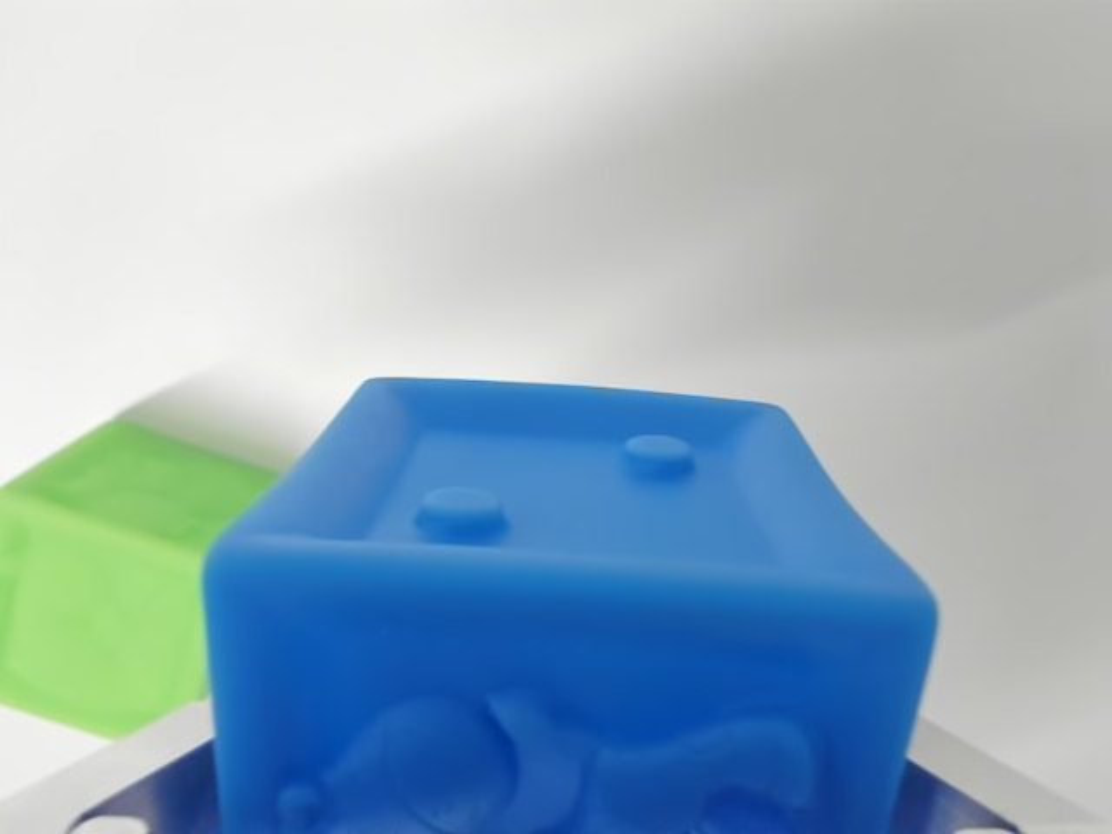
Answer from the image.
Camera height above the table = 23.0 cm
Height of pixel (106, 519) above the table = 4.8 cm
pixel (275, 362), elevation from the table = 0.0 cm
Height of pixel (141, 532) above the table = 4.9 cm
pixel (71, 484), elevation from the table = 3.8 cm
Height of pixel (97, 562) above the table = 5.1 cm
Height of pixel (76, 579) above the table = 5.1 cm
